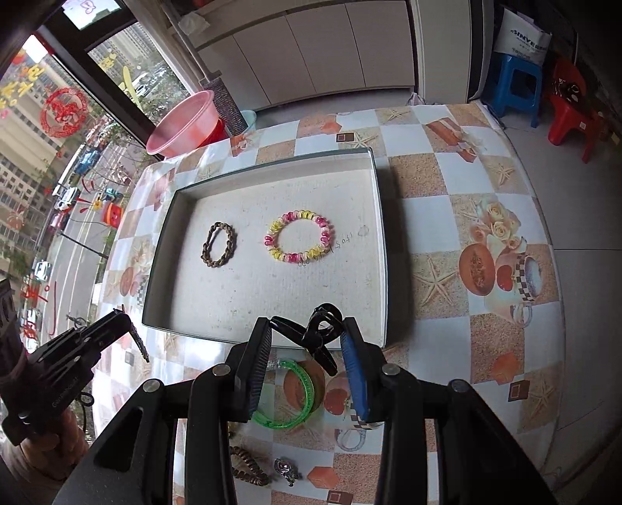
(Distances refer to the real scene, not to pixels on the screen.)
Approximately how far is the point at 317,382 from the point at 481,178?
292mm

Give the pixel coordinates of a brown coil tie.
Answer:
(251, 463)

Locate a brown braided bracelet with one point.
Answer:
(219, 243)

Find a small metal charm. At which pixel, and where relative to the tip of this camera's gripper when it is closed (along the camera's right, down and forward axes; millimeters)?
(287, 469), offset (-19, 168, 45)

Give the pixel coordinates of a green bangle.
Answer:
(292,392)

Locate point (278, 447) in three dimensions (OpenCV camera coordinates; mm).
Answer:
(-26, 184, 189)

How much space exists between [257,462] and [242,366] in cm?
21.0

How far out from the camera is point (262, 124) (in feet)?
4.154

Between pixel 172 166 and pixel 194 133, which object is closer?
pixel 172 166

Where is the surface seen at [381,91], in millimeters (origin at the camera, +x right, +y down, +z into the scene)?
(452, -1028, 1084)

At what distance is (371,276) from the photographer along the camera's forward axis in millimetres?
222

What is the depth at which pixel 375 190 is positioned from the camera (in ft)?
0.748

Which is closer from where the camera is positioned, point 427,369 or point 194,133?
point 427,369

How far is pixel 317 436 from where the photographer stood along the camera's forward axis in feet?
0.606

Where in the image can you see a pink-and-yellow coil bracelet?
(299, 241)

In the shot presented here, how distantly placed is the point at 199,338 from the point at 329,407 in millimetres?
163

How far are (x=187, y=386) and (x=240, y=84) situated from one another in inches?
59.24

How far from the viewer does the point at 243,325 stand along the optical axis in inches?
9.63

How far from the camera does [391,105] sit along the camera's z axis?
40.78 inches

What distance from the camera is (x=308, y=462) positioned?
0.576 ft

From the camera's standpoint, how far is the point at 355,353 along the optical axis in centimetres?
8.5

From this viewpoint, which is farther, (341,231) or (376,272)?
(341,231)

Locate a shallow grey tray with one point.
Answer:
(379,249)
